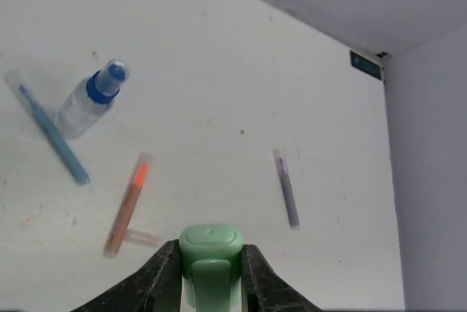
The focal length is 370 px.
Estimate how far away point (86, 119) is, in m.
0.324
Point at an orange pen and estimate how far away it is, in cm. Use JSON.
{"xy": [141, 171], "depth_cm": 40.4}
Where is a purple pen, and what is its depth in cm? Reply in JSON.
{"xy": [280, 156], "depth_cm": 54.8}
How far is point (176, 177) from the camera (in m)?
0.437
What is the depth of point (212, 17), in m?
0.502
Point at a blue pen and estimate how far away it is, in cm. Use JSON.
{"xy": [12, 79], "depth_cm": 34.2}
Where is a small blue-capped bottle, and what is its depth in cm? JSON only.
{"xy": [88, 101], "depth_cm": 29.6}
